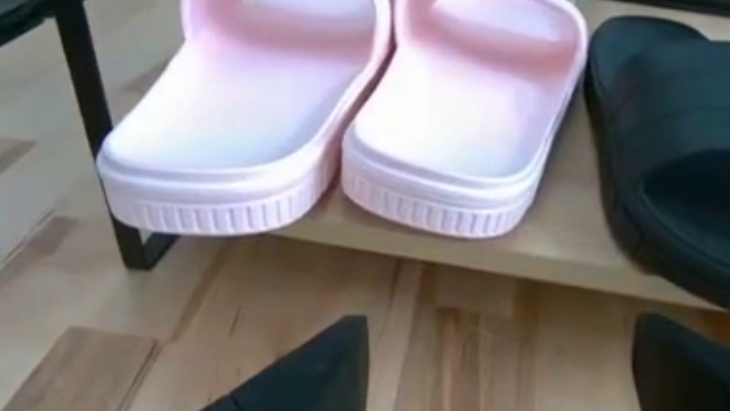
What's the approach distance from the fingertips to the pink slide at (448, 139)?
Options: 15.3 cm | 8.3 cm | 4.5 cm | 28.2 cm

15.3 cm

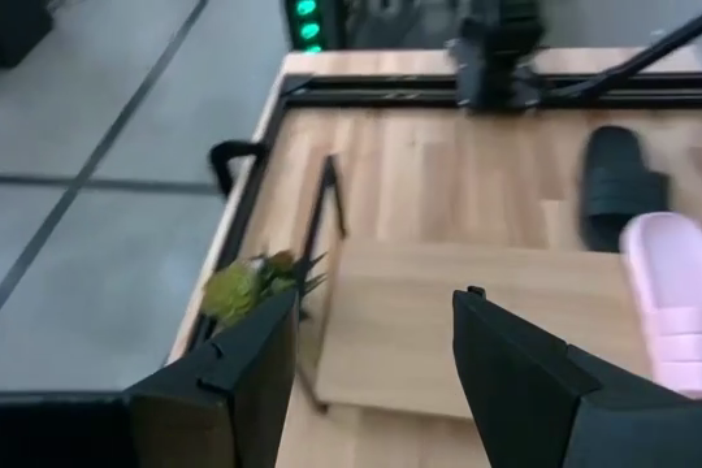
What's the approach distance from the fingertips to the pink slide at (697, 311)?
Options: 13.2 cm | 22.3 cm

22.3 cm

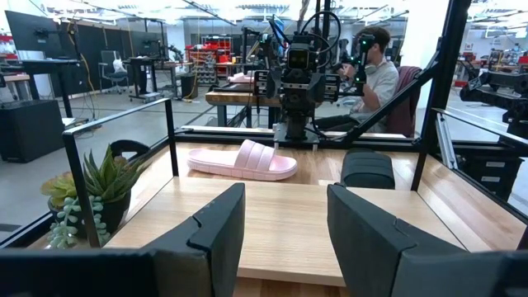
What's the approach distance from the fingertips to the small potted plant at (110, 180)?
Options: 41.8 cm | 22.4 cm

22.4 cm

